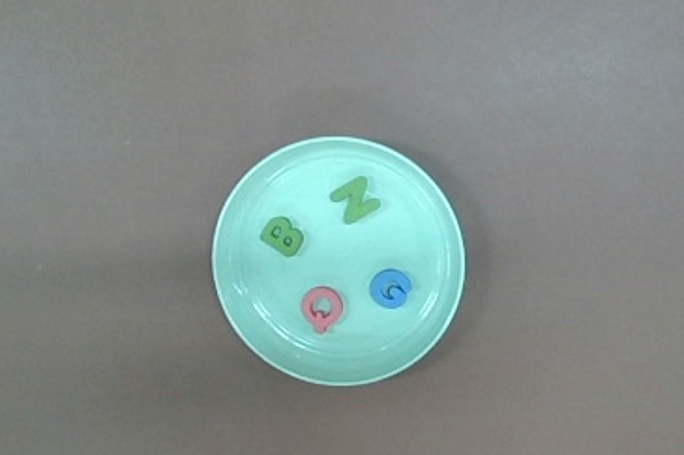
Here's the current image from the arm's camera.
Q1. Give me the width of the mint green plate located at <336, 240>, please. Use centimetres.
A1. 19.6 centimetres

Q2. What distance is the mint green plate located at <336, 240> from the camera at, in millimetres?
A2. 585 millimetres

